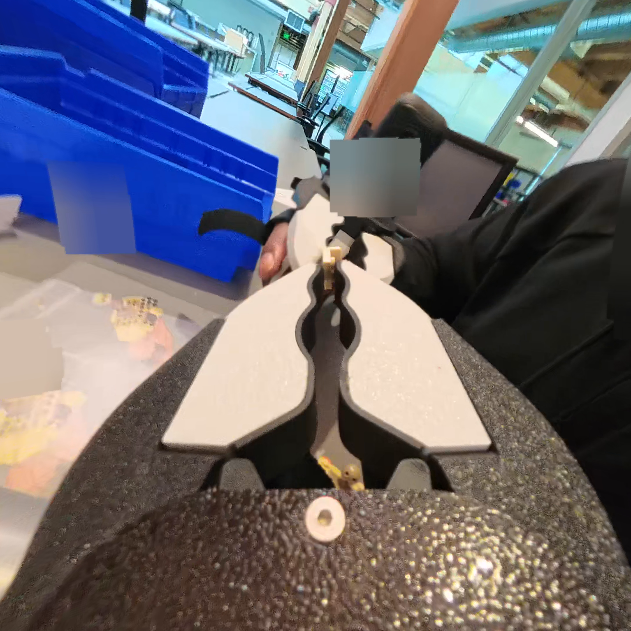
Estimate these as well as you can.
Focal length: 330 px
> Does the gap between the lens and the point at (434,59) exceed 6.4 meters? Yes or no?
no
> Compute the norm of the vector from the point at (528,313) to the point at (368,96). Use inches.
60.8 inches
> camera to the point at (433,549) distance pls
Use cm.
4.8 centimeters
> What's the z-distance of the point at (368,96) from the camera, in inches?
58.1 inches
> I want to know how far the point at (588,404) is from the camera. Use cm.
25.9 centimeters
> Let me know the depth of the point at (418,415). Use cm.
6.9 centimeters
